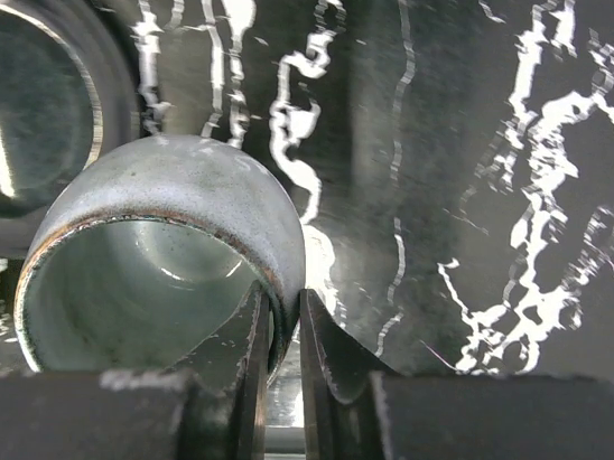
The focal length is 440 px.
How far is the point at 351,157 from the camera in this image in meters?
0.236

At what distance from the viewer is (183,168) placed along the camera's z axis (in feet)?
0.414

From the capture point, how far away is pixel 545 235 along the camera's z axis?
25.2 centimetres

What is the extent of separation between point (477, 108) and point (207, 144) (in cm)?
15.3

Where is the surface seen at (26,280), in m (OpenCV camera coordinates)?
(-0.079, 0.014, 0.119)

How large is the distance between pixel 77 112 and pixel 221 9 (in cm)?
9.2

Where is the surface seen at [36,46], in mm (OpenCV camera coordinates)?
(-136, -92, 216)

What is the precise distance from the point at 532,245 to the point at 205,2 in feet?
0.715

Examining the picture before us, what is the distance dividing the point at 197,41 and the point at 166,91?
2.9cm

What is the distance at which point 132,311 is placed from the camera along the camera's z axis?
0.175 meters

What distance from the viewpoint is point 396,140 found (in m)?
0.234

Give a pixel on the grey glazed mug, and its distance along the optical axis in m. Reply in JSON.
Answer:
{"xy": [165, 260], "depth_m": 0.199}

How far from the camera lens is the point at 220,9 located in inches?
8.39

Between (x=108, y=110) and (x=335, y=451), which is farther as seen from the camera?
(x=108, y=110)

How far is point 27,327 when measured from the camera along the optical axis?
12.5cm

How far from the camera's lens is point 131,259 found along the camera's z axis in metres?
0.183

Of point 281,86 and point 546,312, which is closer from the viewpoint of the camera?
point 281,86

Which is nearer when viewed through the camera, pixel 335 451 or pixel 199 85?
pixel 335 451
